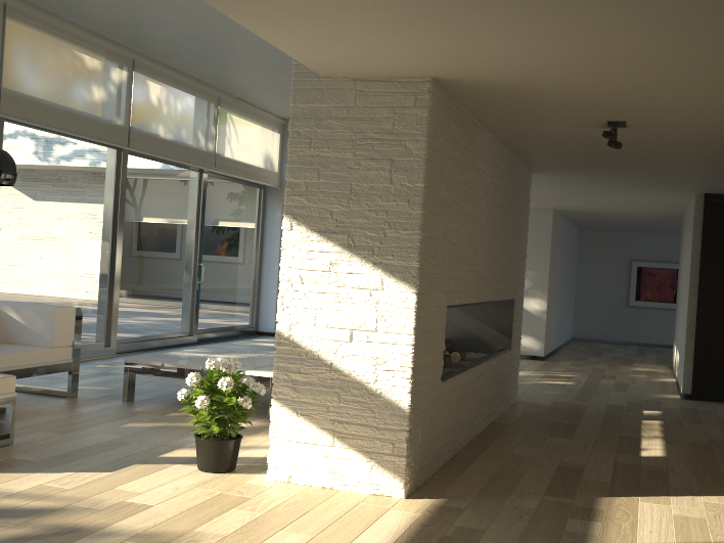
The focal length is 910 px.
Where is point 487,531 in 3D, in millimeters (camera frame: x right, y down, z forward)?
(519, 1075, 3744)

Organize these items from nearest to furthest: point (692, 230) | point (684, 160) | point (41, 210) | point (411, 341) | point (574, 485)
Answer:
point (411, 341), point (574, 485), point (684, 160), point (41, 210), point (692, 230)

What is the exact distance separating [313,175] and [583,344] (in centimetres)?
1160

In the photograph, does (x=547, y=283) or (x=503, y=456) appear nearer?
(x=503, y=456)

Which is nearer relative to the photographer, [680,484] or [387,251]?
[387,251]

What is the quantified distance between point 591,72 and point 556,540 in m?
1.96

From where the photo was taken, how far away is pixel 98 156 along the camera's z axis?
871cm

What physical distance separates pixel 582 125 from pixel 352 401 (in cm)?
217

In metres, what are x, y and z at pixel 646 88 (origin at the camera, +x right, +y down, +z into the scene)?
(1.30, -0.83, 4.12)

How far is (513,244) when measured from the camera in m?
6.98

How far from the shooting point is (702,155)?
20.0 feet

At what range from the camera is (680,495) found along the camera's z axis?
459 cm

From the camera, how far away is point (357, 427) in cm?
425

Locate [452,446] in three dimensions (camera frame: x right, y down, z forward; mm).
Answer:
(518, 999, 5172)

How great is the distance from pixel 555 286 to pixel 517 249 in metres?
5.56

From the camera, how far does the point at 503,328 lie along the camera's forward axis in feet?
23.9

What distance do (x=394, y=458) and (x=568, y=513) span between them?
2.71 ft

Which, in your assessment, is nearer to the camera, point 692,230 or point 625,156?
point 625,156

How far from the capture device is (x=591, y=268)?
15.8 metres

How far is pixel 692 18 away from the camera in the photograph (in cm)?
300

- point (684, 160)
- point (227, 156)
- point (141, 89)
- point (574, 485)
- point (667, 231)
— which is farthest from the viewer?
point (667, 231)

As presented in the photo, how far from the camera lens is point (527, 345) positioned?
11.7 metres

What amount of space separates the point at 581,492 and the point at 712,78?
2.09m
